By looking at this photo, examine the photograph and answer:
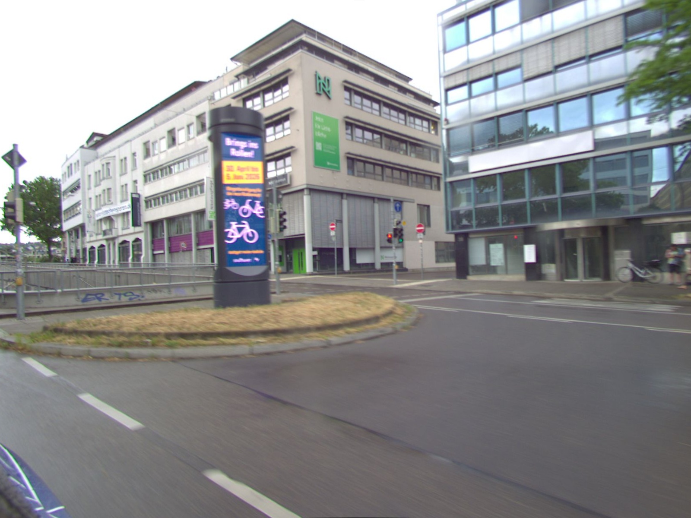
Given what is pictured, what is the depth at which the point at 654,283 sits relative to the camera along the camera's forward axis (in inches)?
737

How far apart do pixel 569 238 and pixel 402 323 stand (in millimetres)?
15649

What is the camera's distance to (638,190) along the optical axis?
19.0 meters

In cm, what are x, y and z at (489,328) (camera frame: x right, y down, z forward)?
(315, 148, 933)

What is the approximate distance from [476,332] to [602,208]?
15123 millimetres

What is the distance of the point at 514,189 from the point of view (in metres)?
28.7

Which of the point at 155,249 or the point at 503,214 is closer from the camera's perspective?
the point at 503,214

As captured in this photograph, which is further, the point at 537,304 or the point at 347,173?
the point at 347,173

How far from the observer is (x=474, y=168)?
24.1 meters

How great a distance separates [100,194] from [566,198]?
6287cm

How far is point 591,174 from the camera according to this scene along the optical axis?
24505 mm

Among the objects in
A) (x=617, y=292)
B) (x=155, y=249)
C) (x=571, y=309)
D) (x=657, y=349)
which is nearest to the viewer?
(x=657, y=349)

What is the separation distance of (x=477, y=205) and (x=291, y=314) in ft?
59.1

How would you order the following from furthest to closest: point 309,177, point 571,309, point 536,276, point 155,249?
point 155,249
point 309,177
point 536,276
point 571,309

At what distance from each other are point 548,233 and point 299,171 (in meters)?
19.3

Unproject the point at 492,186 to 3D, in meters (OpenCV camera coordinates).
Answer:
(9.44, -4.54, 27.25)

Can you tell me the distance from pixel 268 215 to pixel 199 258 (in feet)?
123

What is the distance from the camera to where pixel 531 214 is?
22.3 metres

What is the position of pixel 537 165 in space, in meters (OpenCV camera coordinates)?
(9.91, -4.67, 21.80)

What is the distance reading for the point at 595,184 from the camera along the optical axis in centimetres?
2024

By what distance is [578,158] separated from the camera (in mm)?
20555

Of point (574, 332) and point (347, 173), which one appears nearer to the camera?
point (574, 332)

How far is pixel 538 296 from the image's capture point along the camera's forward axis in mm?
17054
